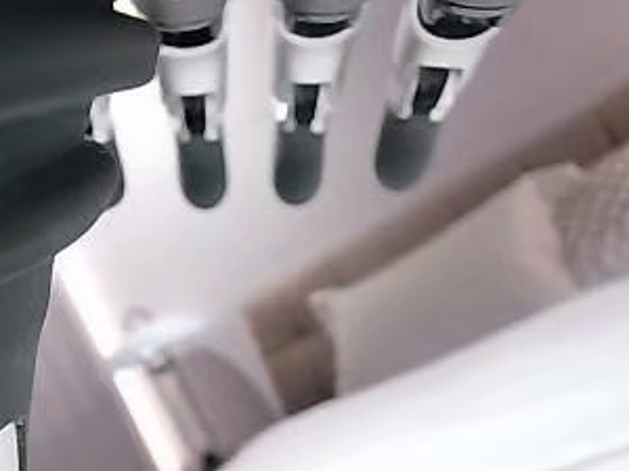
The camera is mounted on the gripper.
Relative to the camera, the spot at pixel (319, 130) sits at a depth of 17.7cm.
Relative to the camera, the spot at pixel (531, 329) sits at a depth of 119.6cm.
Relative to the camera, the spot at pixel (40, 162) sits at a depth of 5.8cm.
